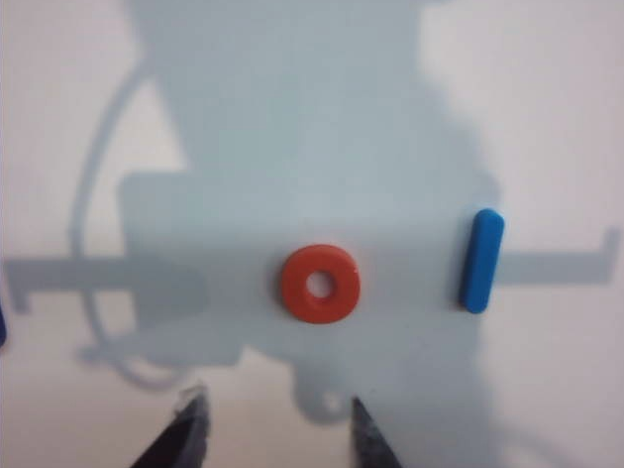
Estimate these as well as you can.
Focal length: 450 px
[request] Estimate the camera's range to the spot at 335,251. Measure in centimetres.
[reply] 13.3
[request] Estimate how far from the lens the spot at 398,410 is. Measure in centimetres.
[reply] 15.9
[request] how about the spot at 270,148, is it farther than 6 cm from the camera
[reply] yes
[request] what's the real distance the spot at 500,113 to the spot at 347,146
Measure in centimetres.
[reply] 4.4
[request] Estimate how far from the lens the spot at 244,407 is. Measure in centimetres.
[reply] 15.8
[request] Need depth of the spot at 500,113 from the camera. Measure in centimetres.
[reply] 12.5
